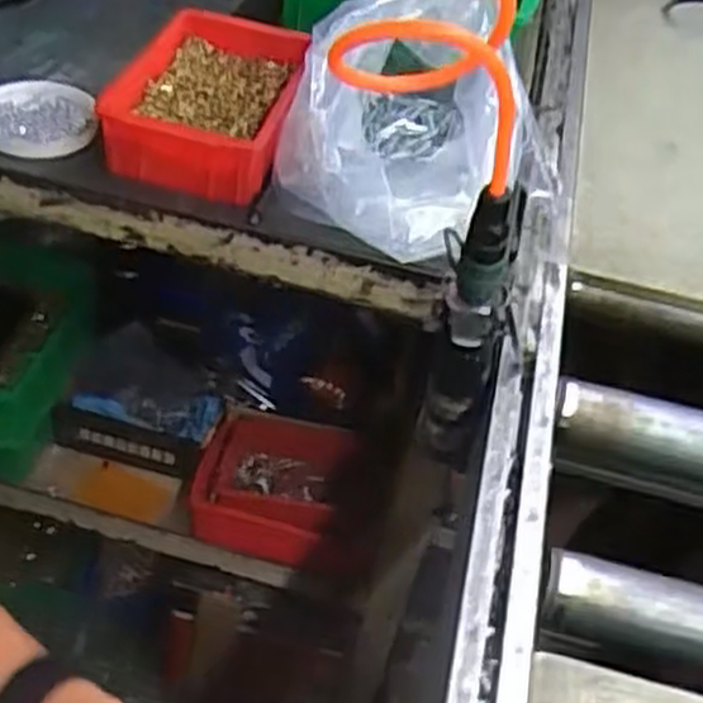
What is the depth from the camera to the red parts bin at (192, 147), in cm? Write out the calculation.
Edges: (98, 96), (277, 145)
Actual size across the view ≈ 15.7 cm
Size in the image = √((277 - 98)² + (145 - 96)²) = 186 px
Focal length ≈ 920 px
Depth = focal length · actual size / size in the image = 920 · 15.7 / 186 = 77.7 cm
